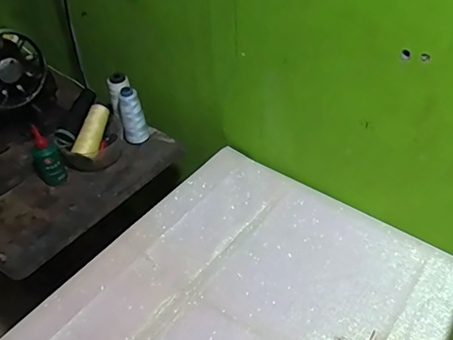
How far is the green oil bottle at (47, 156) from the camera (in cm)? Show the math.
Edges: (33, 125), (56, 186)
Actual span ≈ 11.6 cm
Span in pixels = √((56 - 33)² + (186 - 125)²) = 65 px
Focal length ≈ 450 px
Depth = focal length · actual span / span in pixels = 450 · 11.6 / 65 = 80.3 cm
